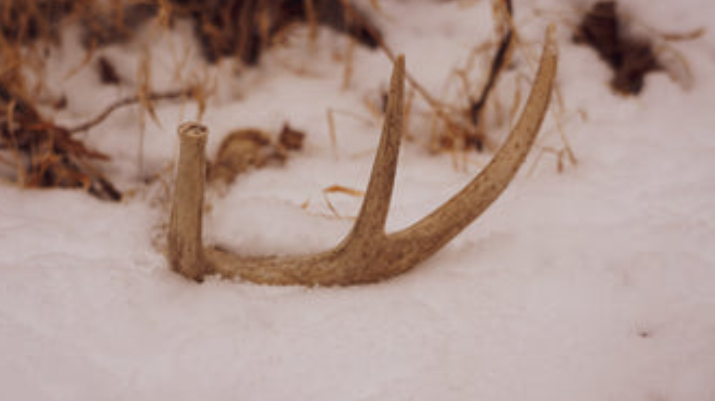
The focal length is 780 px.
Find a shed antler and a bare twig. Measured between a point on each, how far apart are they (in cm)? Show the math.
Shed antler: pixel (373, 213), depth: about 61.4 cm
Bare twig: pixel (126, 102), depth: about 77.1 cm
Offset in the image plane: about 26.0 cm
Depth offset = 77.1 - 61.4 = 15.7 cm
Total distance = sqrt(offset in the image plane^2 + depth offset^2) = sqrt(26.0^2 + 15.7^2) = 30.4 cm
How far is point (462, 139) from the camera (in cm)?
83.1
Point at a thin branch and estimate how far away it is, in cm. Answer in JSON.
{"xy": [510, 27], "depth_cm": 77.0}
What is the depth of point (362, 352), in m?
0.565
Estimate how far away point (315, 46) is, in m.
0.954
